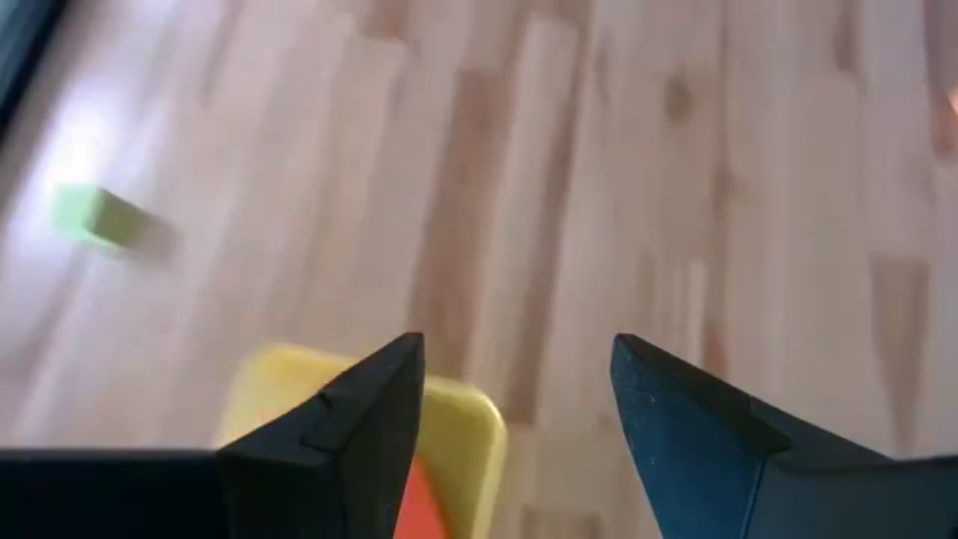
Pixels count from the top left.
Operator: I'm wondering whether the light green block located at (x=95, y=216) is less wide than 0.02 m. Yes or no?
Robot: No.
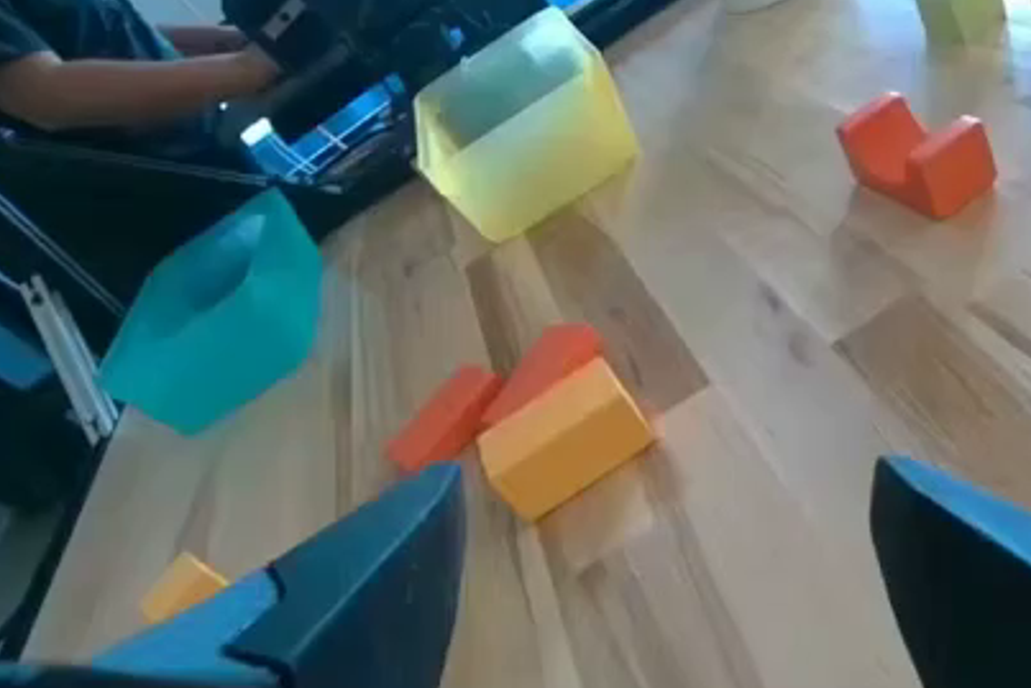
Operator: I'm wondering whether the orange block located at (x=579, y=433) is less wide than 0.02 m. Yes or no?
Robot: No.
